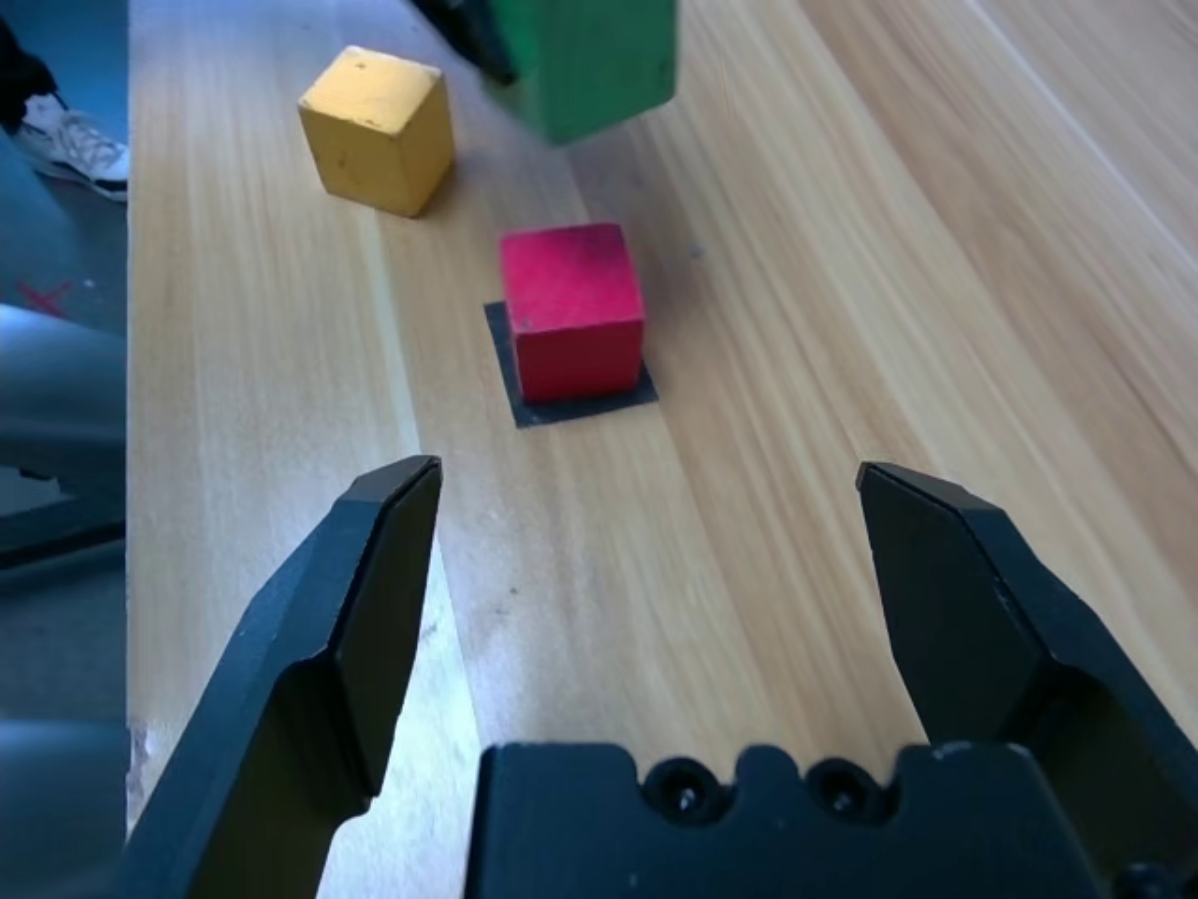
### Calculate the distance from the green block at (596, 60) to the small matte red cube at (575, 309). No need to be exact.
3 inches

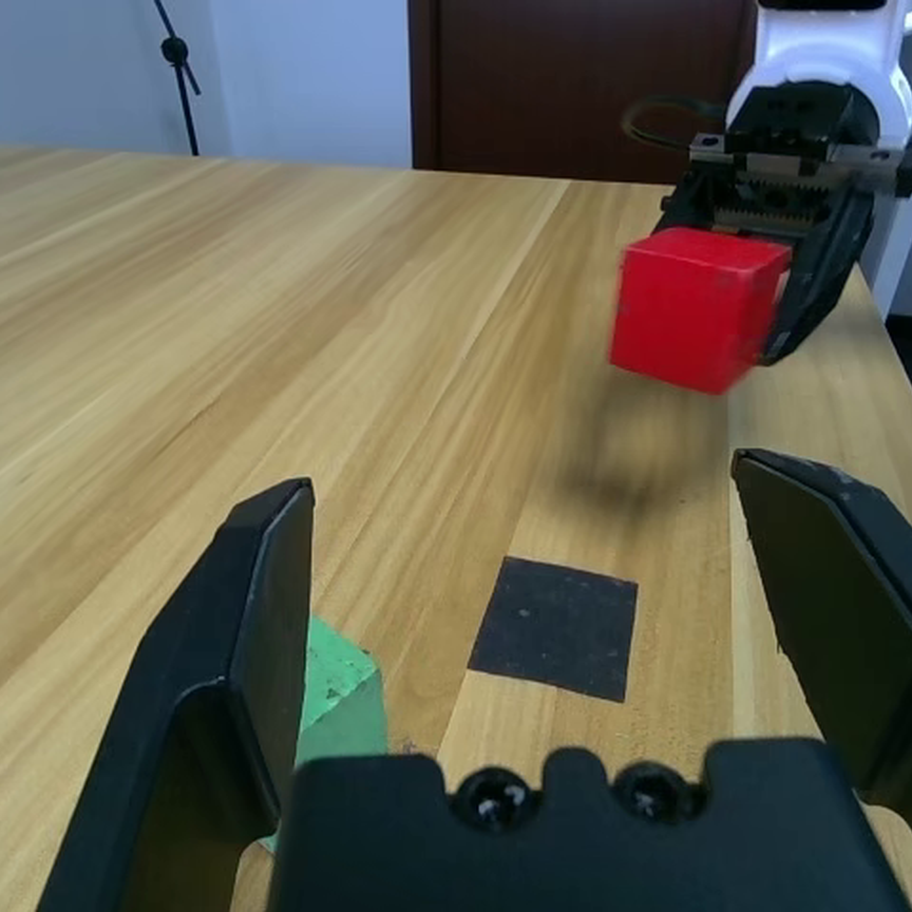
### Calculate the distance from the small matte red cube at (696, 289) to the green block at (342, 702). No need to be exact.
6 inches

